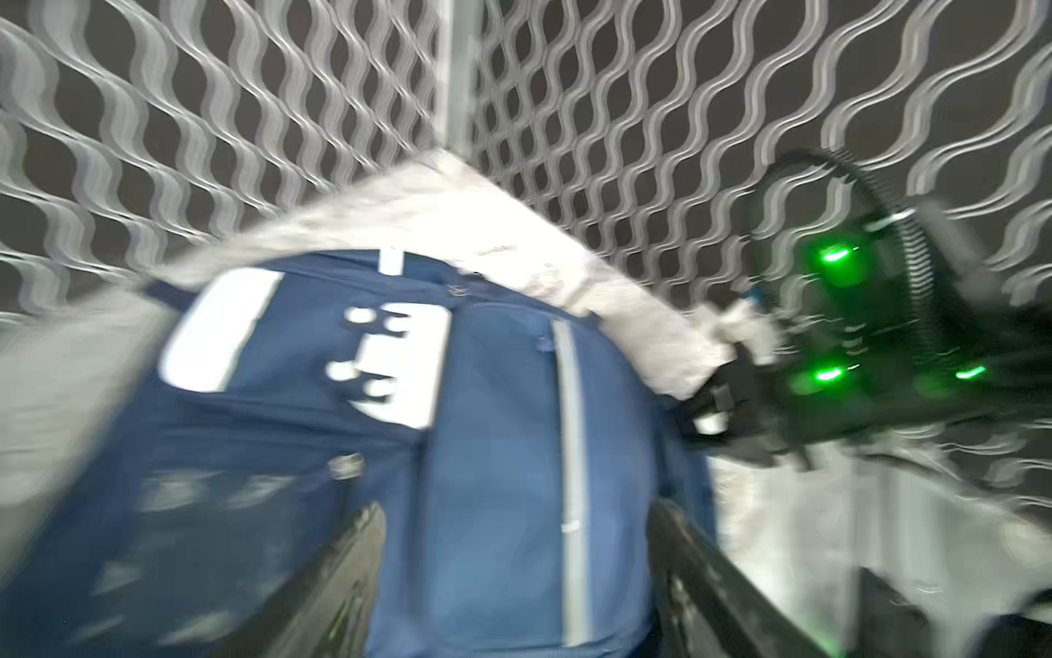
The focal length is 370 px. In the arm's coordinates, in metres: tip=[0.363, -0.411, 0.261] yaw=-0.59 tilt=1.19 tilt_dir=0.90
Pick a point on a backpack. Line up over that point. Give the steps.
Backpack: at (348, 380)
Where the gripper would land: (464, 603)
Gap right in the image ≈ -0.106 m
Gap up in the image ≈ 0.136 m
Image right, in the arm's axes = (cos(yaw), sin(yaw)) = (cos(-0.59), sin(-0.59)) = (0.831, -0.556)
Image up, in the arm's axes = (-sin(yaw), cos(yaw)) = (0.556, 0.831)
Move = gap right × image right + gap up × image up = -0.106 × (0.831, -0.556) + 0.136 × (0.556, 0.831) = (-0.012, 0.172) m
Target = tip + move = (0.363, -0.411) + (-0.012, 0.172) = (0.351, -0.239) m
Length of the move = √((-0.012)² + 0.172²) = 0.172 m
Already lined up (within 0.02 m)? 0.172 ≥ 0.02, so no
